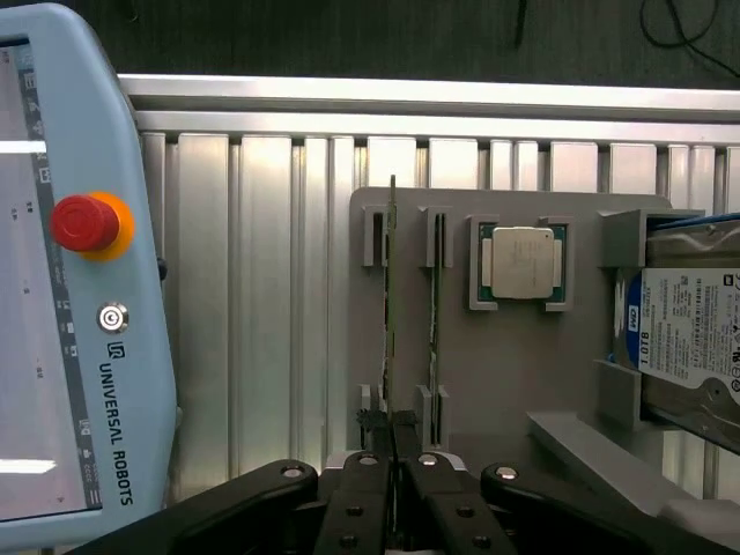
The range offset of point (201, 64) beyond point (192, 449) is 81.9 cm.
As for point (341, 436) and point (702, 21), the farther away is point (702, 21).
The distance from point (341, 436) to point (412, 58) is 108.1 cm.
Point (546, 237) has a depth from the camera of 27.4 cm.
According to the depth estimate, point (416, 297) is 28.6 cm from the camera.
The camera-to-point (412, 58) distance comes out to 113.8 cm.
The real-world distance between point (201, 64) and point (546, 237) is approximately 110.7 cm.
